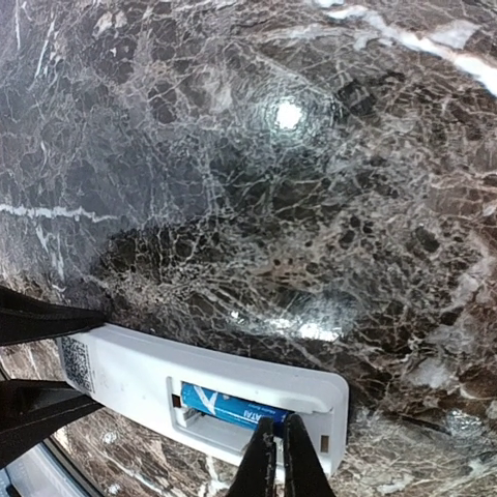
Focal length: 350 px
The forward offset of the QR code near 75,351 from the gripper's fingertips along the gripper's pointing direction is 4.8 cm.
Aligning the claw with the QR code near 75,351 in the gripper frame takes 9.8 cm left and 2.0 cm down.
